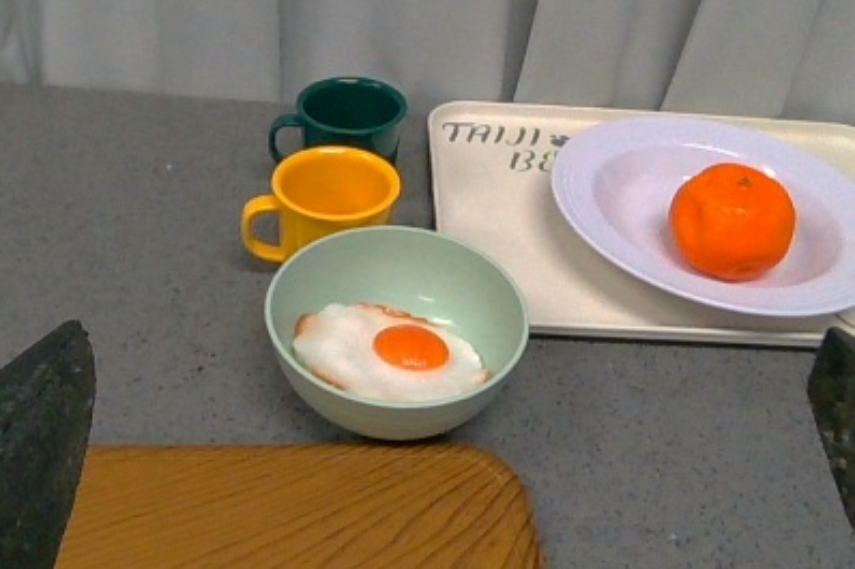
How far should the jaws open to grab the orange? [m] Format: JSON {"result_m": 0.074}
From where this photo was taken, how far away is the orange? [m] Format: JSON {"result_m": 0.524}
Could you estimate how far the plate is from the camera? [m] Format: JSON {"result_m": 0.561}
